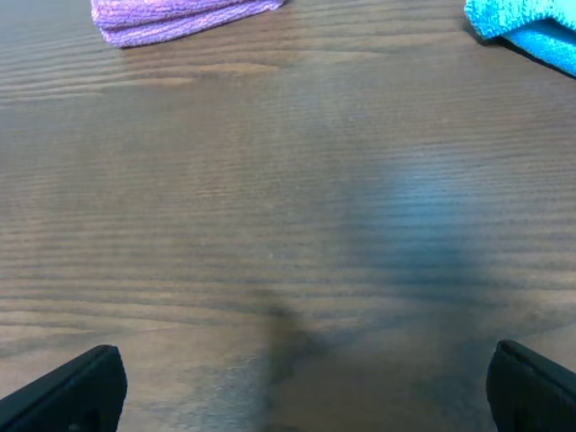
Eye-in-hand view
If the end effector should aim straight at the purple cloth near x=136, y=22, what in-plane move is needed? 12.3 cm to the left; 7.6 cm up
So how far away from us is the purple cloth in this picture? ~30.0 cm
